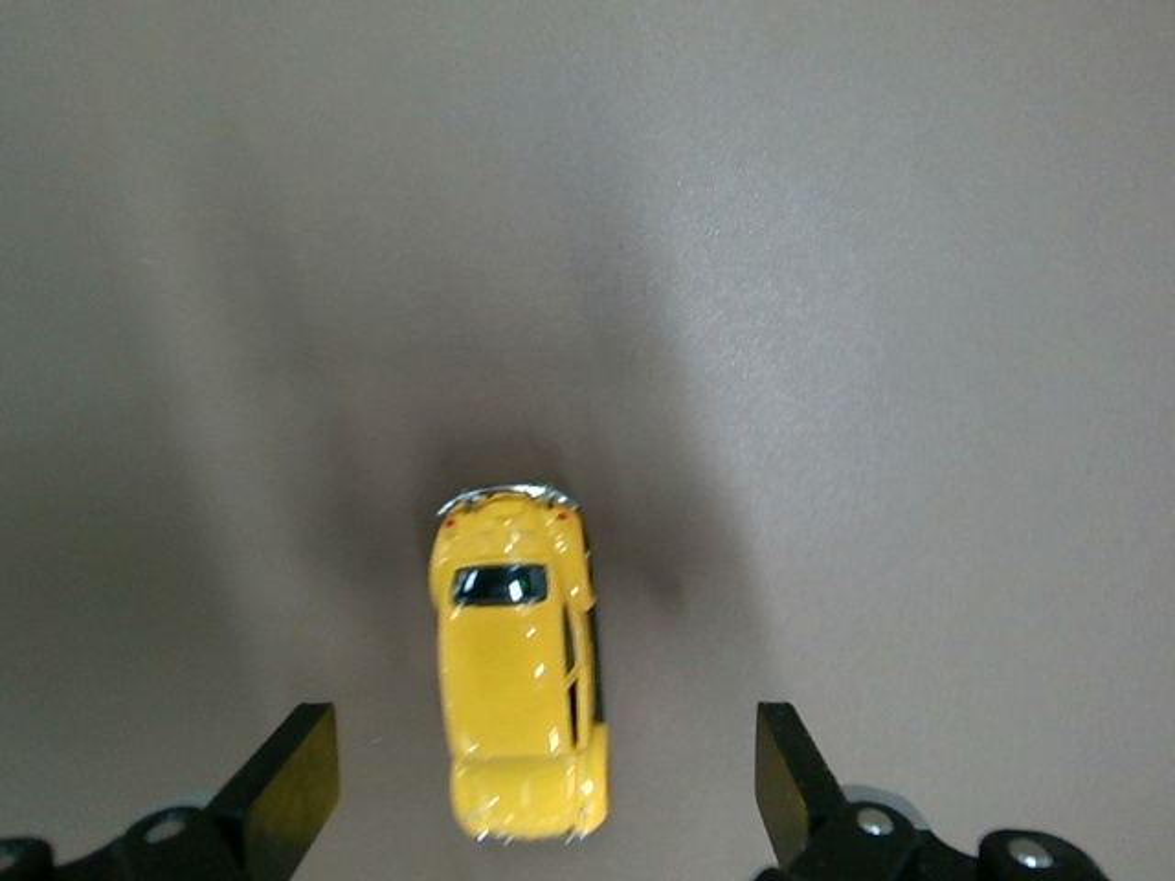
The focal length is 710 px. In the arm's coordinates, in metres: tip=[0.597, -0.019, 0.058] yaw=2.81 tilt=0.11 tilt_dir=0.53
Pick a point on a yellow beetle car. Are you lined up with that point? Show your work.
Yellow beetle car: pixel (520, 670)
Spot straight below the gripper: (562, 659)
Offset right in the image ≈ -0.012 m
Offset up in the image ≈ -0.002 m
Image right, in the arm's axes = (cos(yaw), sin(yaw)) = (cos(2.81), sin(2.81)) = (-0.946, 0.326)
Image up, in the arm's axes = (-sin(yaw), cos(yaw)) = (-0.326, -0.946)
Move = offset right × image right + offset up × image up = -0.012 × (-0.946, 0.326) + (-0.002) × (-0.326, -0.946) = (0.012, -0.002) m
Goal = tip + move = (0.597, -0.019) + (0.012, -0.002) = (0.609, -0.021) m
Length of the move = √(0.012² + (-0.002)²) = 0.012 m
Lined up (within 0.02 m)? 0.012 < 0.02, so yes
